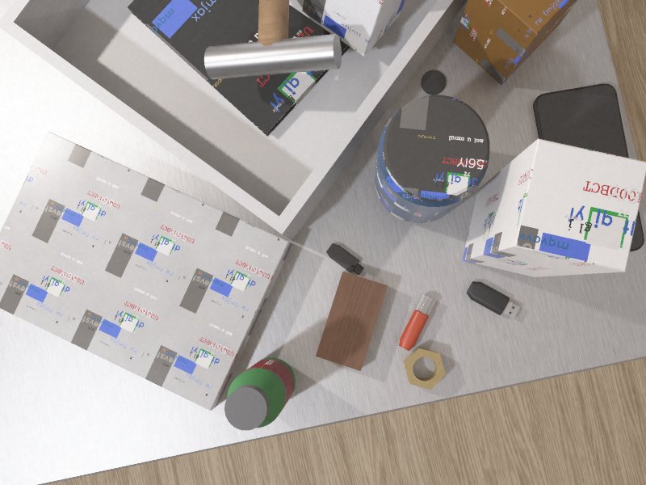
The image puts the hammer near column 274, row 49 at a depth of 545 mm.
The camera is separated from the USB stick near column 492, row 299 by 599 mm.
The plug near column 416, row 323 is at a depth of 597 mm.
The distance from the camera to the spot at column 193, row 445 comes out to 615 mm.
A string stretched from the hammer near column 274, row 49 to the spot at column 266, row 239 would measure 159 mm.
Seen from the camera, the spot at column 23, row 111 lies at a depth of 645 mm.
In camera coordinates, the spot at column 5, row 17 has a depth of 573 mm.
